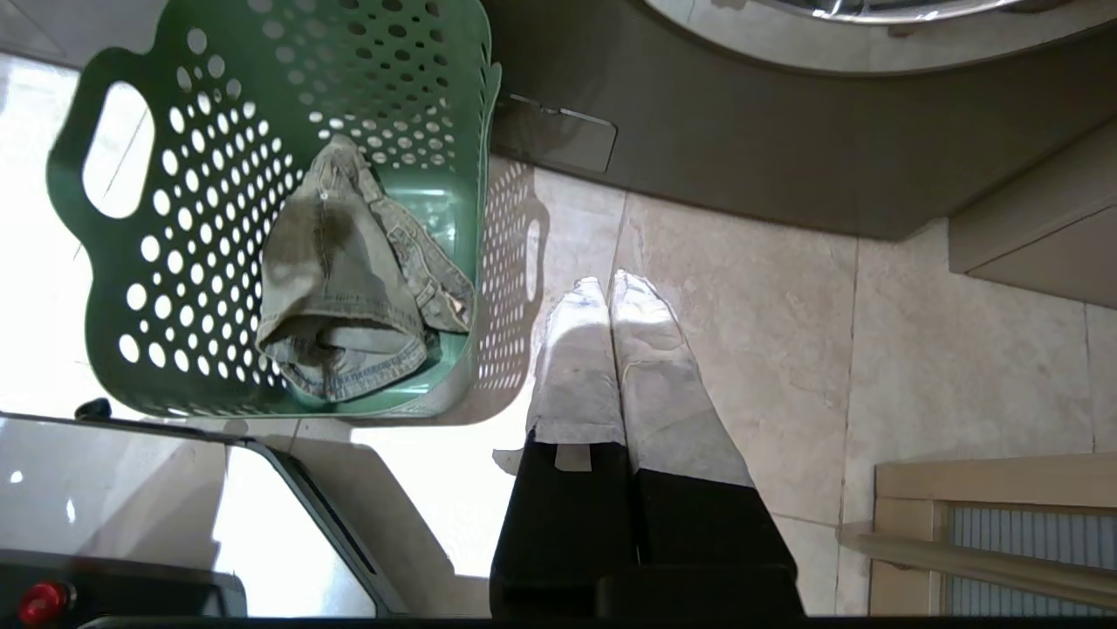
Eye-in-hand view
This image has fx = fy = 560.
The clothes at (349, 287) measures 210 mm across.
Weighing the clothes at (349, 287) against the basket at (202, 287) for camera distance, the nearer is the basket.
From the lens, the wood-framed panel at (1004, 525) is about 497 mm away.
